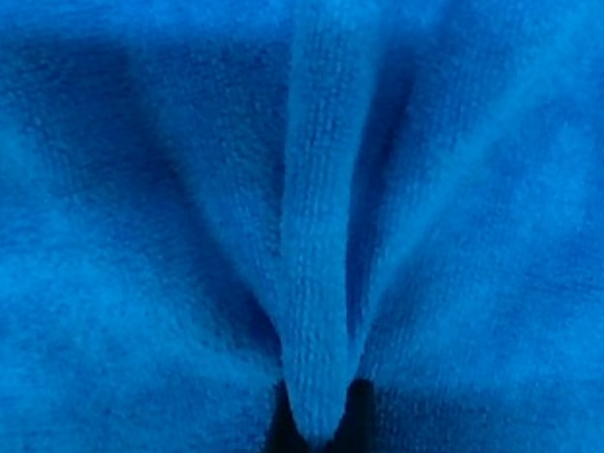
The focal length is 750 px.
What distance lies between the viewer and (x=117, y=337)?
14.8 centimetres

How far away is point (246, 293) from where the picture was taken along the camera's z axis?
0.143 metres

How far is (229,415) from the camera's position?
14.9cm

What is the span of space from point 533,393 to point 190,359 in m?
0.067

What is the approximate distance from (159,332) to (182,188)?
0.028m

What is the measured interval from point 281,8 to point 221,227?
42 mm

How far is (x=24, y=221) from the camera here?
144 millimetres

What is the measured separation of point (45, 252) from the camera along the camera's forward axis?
145mm

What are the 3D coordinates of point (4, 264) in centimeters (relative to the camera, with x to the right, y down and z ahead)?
(-5.5, 0.7, 14.6)

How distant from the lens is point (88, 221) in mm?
143

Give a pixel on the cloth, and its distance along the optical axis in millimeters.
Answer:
(324, 320), 140 millimeters

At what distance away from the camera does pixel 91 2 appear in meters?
0.135

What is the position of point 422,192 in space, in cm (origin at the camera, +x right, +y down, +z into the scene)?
(2.2, -0.6, 13.7)

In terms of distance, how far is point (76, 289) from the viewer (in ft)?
0.478

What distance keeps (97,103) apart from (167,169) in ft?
0.057
